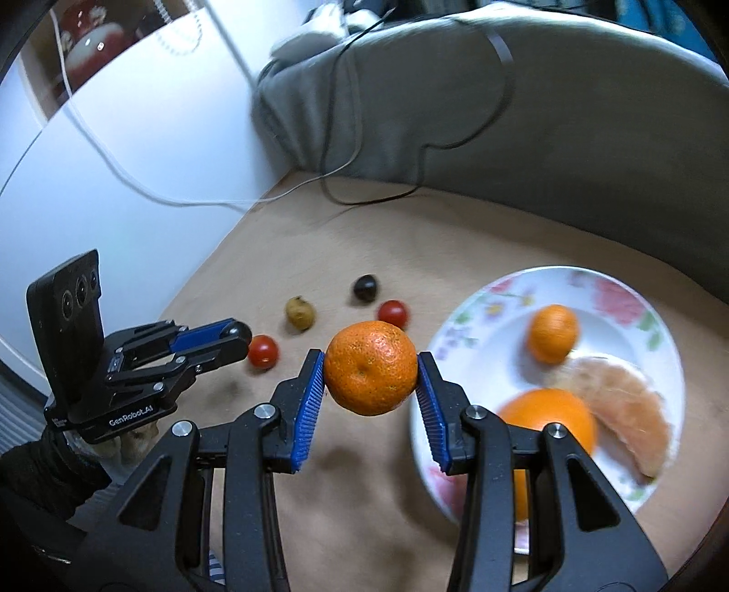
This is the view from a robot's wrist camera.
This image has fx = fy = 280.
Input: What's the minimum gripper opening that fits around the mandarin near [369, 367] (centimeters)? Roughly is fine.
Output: around 4 centimeters
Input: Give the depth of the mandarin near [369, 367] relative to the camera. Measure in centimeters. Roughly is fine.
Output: around 10 centimeters
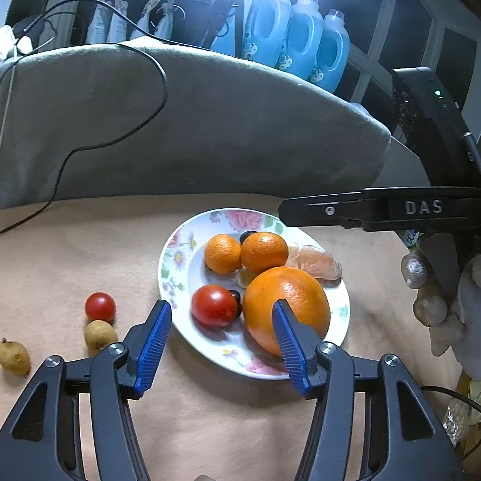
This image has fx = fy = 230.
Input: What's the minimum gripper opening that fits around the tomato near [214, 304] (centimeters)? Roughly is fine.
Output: around 4 centimeters
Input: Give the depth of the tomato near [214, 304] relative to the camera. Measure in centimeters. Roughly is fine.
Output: around 15 centimeters
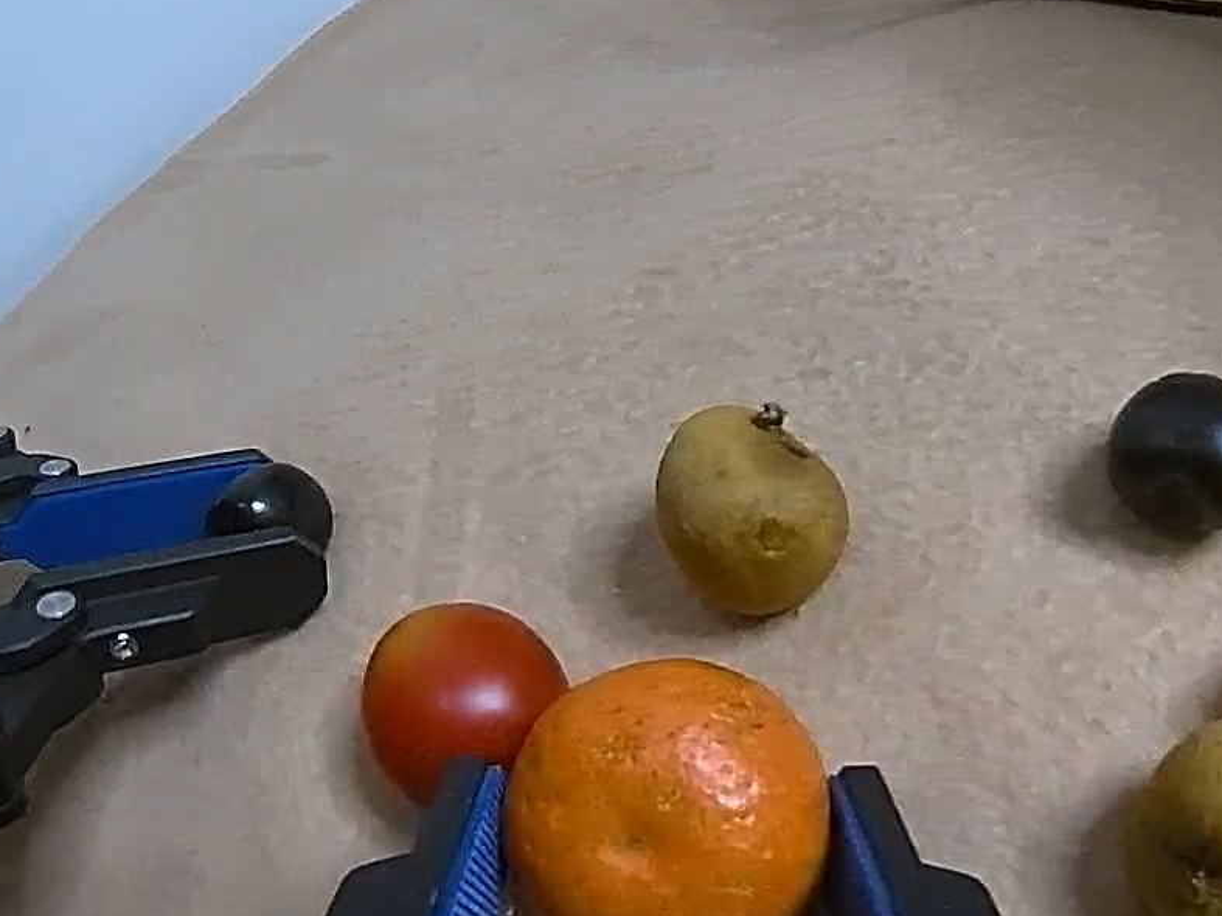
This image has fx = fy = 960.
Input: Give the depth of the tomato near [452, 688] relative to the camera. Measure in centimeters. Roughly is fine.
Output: around 12 centimeters
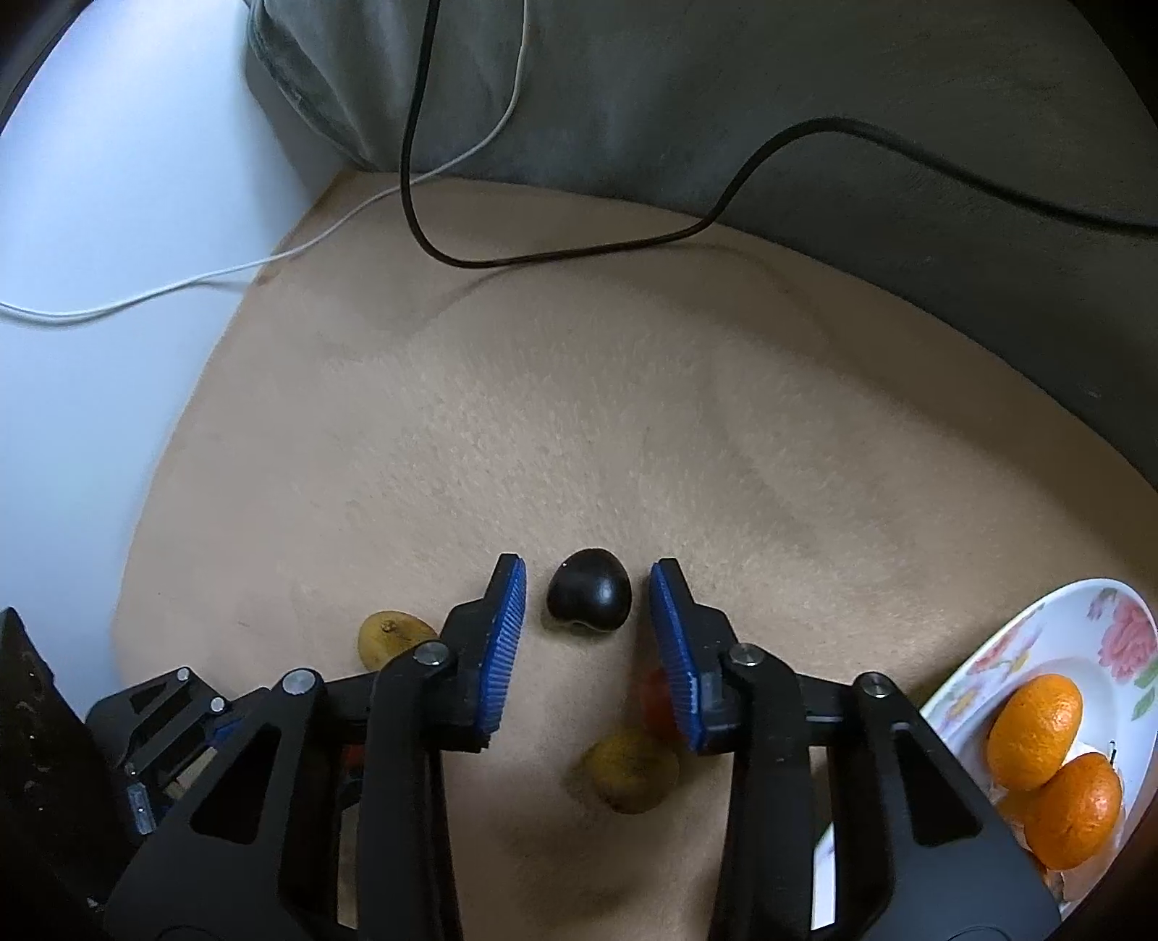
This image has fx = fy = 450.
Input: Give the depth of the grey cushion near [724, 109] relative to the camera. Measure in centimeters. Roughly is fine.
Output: around 11 centimeters
